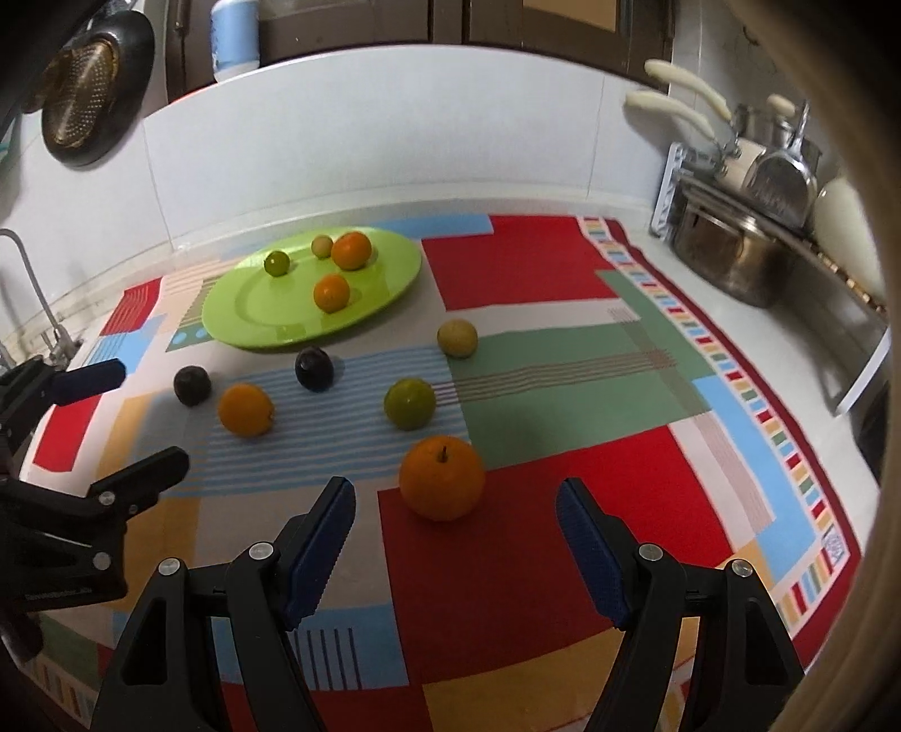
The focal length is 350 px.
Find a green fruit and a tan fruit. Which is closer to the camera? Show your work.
Green fruit: at (409, 404), depth ≈ 18.5 cm
Tan fruit: at (457, 338), depth ≈ 22.5 cm
Depths: 18.5 < 22.5
Answer: green fruit
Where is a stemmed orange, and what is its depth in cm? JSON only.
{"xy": [442, 478], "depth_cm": 14.1}
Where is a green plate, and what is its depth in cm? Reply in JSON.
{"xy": [253, 315], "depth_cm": 26.7}
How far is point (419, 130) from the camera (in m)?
0.317
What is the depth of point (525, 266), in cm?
33.9
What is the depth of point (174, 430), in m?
0.186
